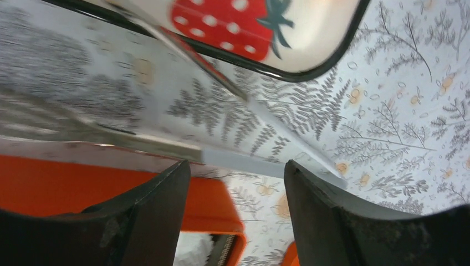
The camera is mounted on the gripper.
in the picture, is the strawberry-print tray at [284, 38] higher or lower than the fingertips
higher
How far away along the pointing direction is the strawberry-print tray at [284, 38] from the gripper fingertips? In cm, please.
8.5
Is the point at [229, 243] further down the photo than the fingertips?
yes
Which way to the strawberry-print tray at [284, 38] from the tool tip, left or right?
right
